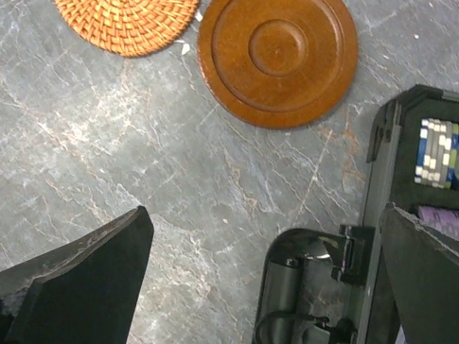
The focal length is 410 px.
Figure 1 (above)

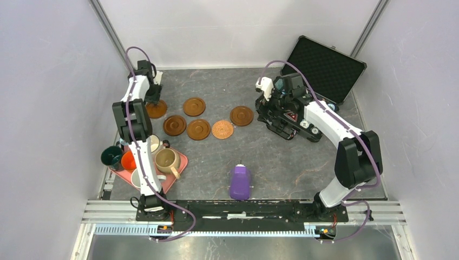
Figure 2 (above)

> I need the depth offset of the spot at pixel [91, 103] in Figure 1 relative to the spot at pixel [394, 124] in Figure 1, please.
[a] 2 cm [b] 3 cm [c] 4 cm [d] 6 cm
d
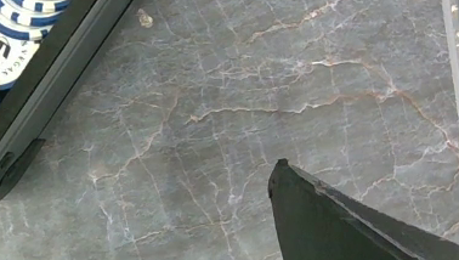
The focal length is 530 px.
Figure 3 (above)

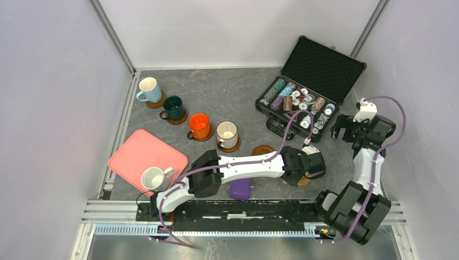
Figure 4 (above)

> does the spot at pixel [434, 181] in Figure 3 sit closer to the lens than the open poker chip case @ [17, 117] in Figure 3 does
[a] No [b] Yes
a
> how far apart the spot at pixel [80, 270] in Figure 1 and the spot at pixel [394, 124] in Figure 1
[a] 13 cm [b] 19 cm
b
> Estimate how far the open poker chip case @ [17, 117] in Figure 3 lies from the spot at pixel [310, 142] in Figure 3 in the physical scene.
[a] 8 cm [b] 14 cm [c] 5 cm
b
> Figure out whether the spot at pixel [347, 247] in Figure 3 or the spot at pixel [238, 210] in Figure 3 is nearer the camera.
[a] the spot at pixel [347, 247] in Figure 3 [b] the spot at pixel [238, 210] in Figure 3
a
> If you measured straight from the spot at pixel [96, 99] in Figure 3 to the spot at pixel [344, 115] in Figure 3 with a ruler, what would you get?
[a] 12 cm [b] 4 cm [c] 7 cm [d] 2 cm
a
